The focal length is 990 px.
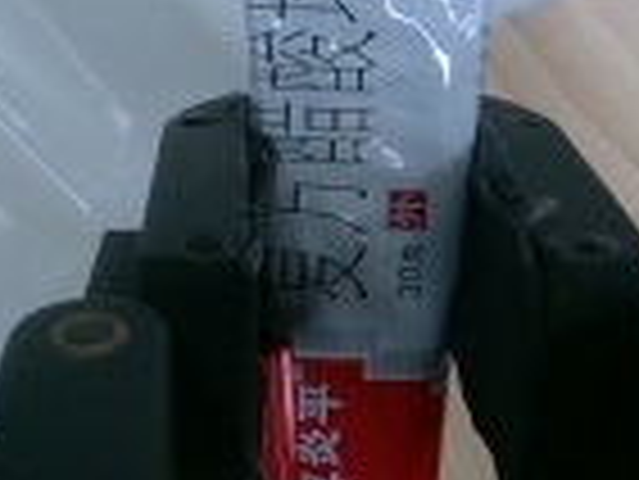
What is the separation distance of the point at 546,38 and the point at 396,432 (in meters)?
0.173

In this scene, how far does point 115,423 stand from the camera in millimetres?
63

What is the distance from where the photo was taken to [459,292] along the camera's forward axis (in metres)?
0.095

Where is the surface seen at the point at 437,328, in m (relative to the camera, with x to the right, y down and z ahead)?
(0.011, 0.008, 0.097)

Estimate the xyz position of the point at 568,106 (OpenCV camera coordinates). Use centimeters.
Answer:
(6.4, -3.5, 25.4)

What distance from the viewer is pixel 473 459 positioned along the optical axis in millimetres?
281

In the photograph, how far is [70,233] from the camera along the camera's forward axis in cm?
26.8

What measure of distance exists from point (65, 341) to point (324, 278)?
0.030m

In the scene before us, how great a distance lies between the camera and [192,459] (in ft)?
0.269

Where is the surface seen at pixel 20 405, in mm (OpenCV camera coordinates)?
(-19, 10, 64)

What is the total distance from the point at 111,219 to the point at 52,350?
0.202 metres

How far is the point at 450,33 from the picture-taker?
0.083 meters

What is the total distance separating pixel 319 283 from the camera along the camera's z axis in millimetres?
94

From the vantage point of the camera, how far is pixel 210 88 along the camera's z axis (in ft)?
0.841

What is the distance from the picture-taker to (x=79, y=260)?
26.9 centimetres

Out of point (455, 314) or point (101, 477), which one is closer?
point (101, 477)

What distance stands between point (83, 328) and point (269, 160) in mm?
25

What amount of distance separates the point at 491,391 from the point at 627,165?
0.185 meters
